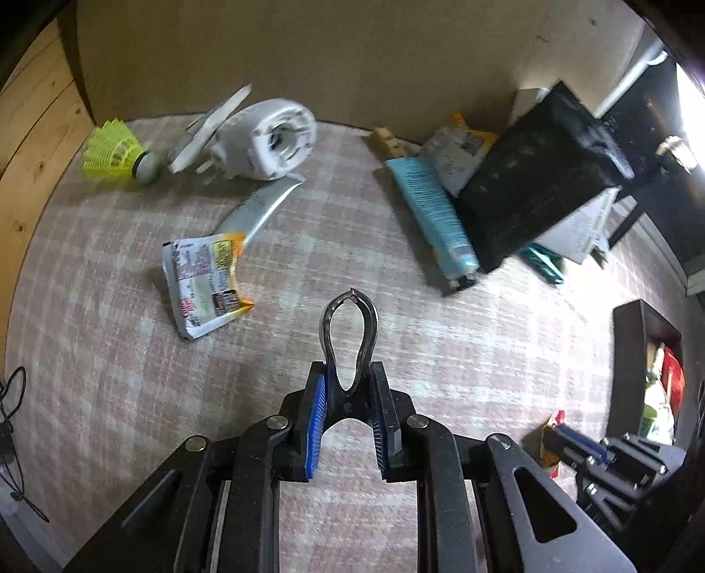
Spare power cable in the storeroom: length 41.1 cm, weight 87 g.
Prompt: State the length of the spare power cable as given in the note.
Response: The spare power cable is listed as 41.1 cm long.

Prompt: For the log: distance between the blue tube at x=434, y=216 and the point at x=260, y=207 in m?
Response: Roughly 0.123 m.

Prompt: Measure the white-and-yellow sachet at x=203, y=282 to the point at x=350, y=340, straight line. [m]
Response: Roughly 0.099 m.

Prompt: If I'm looking through this camera, how far away is the white-and-yellow sachet at x=203, y=282 in m?
Response: Approximately 0.151 m.

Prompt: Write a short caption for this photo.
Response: Gripper above a cluttered checked tablecloth

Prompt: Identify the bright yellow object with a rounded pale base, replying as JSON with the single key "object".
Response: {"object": "shuttlecock"}

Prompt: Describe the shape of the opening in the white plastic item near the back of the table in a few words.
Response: Roughly round

